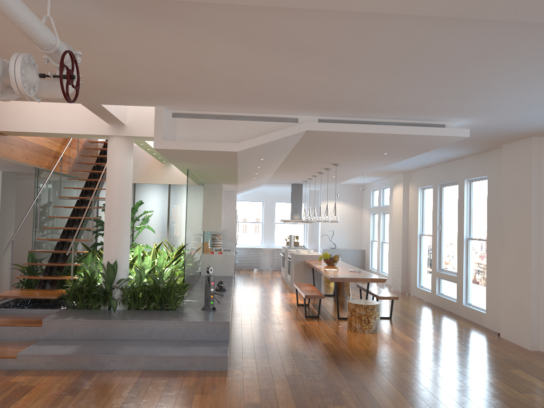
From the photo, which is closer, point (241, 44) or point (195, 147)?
point (241, 44)

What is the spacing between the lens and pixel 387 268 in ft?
40.3

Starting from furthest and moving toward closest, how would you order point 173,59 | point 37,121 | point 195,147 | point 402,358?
point 37,121, point 402,358, point 195,147, point 173,59

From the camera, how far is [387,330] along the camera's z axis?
22.5 ft

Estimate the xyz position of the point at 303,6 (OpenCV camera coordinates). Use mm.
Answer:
(155, -989, 2355)

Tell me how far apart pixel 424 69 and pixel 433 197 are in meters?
6.21

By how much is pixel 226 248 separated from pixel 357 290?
11.2 feet

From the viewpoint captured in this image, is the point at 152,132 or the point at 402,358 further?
the point at 152,132

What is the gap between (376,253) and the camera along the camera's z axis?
13.3m

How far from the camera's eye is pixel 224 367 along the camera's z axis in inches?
190

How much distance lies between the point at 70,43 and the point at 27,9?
1197 mm

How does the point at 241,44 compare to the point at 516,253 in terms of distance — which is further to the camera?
the point at 516,253

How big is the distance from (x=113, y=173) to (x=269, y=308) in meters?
3.74

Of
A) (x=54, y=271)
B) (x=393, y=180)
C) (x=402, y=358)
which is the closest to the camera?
(x=402, y=358)

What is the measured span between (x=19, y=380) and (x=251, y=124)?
337cm

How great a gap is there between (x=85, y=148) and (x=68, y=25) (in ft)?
21.6

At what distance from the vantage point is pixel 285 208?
15.1 m

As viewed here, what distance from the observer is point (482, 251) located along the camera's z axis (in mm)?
7543

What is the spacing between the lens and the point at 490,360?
17.8ft

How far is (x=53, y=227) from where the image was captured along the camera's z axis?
7.20 meters

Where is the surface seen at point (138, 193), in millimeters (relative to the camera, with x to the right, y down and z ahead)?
(-2913, -227, 10313)

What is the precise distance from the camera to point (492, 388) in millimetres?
4507

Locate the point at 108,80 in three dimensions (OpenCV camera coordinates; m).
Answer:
(-1.40, -1.06, 4.03)
